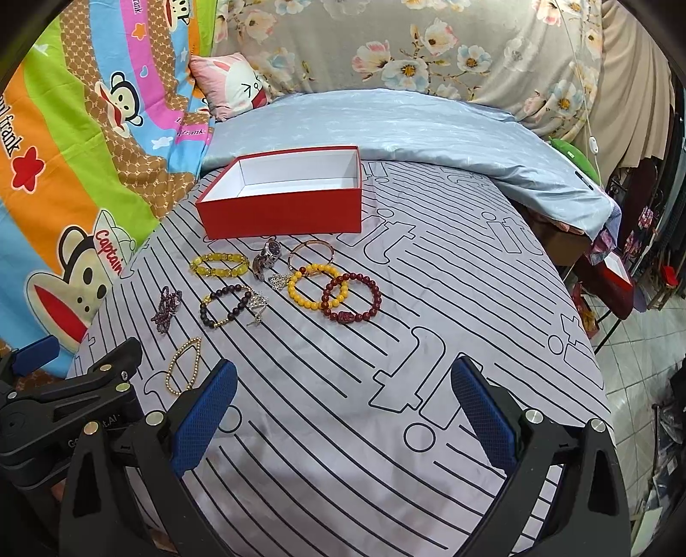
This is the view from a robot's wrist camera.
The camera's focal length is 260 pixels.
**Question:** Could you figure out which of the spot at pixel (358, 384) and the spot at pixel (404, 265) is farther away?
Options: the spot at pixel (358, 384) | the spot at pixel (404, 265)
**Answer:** the spot at pixel (404, 265)

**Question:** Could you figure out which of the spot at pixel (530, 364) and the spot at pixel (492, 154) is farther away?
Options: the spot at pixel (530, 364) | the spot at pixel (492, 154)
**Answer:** the spot at pixel (492, 154)

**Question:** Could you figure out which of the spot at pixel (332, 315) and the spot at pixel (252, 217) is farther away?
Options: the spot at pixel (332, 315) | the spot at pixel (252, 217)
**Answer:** the spot at pixel (252, 217)

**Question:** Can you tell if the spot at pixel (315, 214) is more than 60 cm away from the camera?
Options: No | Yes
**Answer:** No

